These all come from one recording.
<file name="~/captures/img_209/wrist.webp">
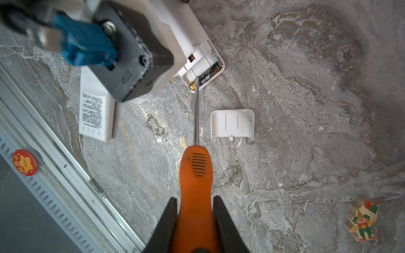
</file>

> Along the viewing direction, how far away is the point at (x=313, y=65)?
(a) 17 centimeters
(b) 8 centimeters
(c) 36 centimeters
a
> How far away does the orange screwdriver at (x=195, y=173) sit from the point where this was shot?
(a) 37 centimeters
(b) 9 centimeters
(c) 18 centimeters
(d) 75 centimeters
b
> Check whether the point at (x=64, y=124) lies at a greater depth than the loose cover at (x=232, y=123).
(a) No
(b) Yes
b
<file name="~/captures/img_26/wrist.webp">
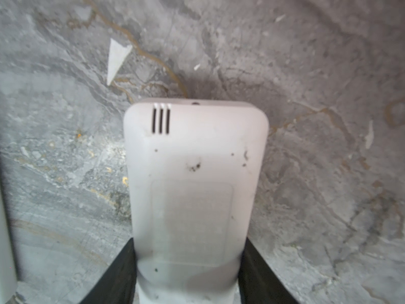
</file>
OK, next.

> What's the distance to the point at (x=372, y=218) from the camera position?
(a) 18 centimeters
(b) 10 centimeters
b
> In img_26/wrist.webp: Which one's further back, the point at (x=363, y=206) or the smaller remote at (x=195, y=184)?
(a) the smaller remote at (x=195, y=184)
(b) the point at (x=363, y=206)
b
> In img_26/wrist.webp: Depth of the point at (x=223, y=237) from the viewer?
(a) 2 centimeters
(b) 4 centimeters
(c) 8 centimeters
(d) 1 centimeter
c
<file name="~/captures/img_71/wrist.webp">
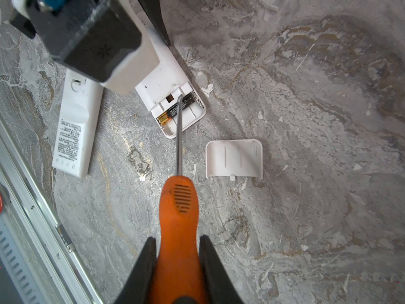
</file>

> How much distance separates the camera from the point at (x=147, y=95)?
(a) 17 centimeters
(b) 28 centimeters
a
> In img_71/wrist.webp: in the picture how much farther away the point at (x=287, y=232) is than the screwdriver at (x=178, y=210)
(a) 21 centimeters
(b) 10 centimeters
b
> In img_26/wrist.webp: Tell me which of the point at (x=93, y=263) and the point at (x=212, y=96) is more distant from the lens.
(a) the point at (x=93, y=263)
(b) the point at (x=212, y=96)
a
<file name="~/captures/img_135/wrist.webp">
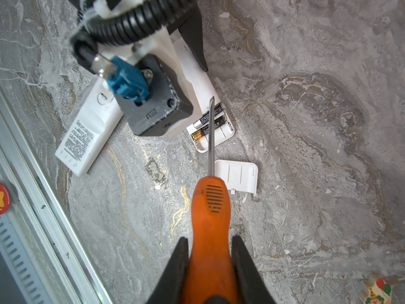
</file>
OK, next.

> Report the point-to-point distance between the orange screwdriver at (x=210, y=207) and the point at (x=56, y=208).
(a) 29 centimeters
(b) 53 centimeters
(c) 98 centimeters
a
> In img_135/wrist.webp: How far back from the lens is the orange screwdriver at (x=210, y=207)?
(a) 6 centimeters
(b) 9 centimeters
b
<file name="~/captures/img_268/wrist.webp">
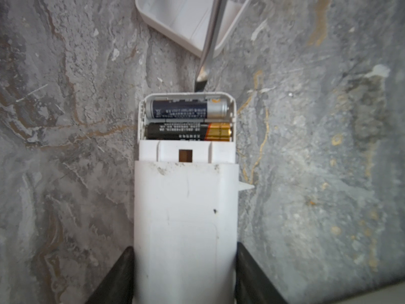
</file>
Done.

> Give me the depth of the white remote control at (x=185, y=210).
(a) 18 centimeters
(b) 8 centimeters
b
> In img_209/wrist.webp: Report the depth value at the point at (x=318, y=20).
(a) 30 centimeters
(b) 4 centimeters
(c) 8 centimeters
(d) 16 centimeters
d
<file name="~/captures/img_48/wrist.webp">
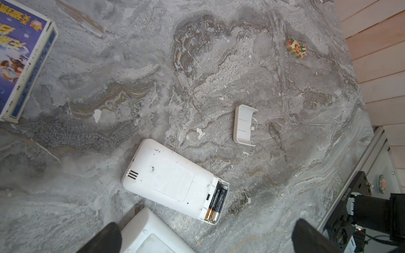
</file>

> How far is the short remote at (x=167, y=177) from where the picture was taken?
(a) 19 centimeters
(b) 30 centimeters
a
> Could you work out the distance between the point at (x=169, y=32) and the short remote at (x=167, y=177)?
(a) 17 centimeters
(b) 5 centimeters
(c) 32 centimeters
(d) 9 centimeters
a
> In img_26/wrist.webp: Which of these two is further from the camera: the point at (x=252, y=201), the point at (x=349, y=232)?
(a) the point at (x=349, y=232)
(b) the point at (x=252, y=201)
a
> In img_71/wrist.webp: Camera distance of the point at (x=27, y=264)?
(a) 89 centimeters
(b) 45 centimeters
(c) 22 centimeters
c
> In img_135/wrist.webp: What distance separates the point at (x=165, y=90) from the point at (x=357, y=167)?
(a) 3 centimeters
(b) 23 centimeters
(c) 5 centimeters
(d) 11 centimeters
b
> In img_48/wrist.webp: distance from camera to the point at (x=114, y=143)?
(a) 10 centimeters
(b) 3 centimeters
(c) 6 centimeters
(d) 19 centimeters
d
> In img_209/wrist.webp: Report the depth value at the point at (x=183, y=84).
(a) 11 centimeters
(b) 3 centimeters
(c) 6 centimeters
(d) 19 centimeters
d
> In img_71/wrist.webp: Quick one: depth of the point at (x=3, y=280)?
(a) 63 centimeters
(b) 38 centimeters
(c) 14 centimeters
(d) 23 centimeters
d
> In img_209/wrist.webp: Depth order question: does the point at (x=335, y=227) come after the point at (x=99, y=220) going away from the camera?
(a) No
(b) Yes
a
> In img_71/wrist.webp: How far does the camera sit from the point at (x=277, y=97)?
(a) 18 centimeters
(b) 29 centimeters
a
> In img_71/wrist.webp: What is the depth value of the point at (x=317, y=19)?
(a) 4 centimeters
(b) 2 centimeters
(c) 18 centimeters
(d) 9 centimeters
c
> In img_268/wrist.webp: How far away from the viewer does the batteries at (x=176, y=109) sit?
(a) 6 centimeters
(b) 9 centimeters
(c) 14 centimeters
b
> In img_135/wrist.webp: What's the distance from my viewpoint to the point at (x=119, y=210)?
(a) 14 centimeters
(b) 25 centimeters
b
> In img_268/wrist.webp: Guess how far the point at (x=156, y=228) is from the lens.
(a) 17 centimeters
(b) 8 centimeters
b
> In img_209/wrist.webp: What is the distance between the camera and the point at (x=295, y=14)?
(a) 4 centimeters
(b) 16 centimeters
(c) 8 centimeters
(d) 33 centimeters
b
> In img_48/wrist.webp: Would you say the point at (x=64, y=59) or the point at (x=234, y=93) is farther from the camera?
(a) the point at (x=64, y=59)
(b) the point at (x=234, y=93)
b
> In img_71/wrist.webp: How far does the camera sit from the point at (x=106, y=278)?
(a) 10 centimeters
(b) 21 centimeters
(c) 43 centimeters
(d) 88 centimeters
b
